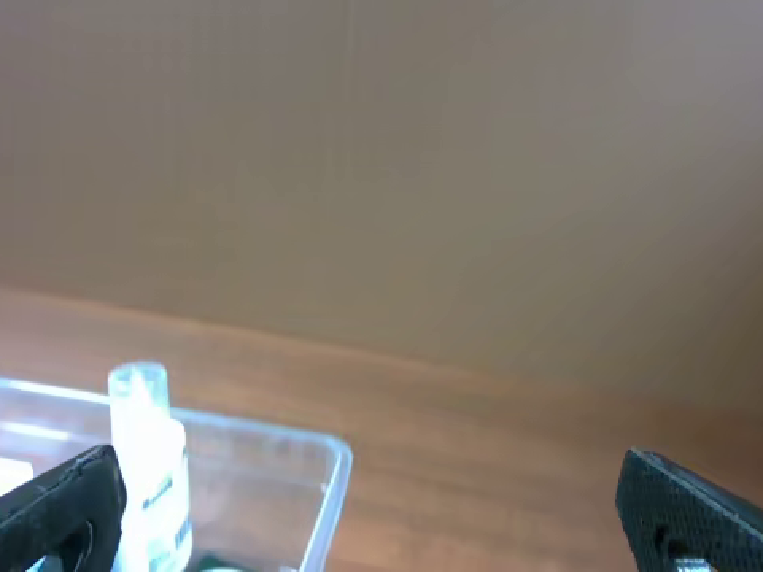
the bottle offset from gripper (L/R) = 13 centimetres to the left.
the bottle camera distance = 28 centimetres.
